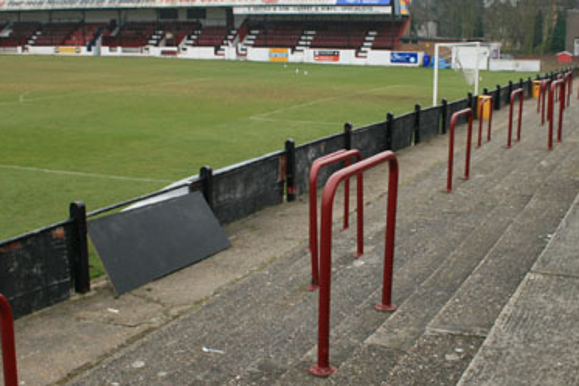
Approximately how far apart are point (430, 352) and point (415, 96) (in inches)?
986

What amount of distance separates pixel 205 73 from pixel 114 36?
32312 mm

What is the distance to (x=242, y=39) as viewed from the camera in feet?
216

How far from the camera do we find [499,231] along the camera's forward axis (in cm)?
892

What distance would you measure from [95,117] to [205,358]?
1745cm

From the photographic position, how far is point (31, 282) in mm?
6718

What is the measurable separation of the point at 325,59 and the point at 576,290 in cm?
5372

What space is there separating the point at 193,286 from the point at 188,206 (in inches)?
49.4

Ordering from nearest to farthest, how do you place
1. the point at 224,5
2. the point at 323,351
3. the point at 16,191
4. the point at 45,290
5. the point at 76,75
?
the point at 323,351 → the point at 45,290 → the point at 16,191 → the point at 76,75 → the point at 224,5

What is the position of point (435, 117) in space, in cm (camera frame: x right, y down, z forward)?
(346, -181, 1745)

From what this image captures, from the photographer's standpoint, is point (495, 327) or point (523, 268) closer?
point (495, 327)

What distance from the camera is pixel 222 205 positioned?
30.7 ft

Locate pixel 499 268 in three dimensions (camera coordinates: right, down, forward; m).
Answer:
(2.06, 0.75, 7.21)

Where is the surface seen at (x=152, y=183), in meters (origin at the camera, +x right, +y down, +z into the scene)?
(-2.31, -0.16, 12.61)

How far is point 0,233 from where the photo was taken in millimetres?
9521

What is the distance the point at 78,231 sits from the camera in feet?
23.3

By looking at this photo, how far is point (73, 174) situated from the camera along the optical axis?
44.0 ft

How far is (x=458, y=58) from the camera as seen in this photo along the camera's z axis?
2494 cm

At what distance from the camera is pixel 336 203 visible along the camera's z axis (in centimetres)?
1097

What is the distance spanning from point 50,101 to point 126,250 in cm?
2033

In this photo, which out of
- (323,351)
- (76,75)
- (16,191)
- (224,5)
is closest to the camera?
(323,351)

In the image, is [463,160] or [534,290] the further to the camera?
[463,160]

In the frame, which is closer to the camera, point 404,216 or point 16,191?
point 404,216
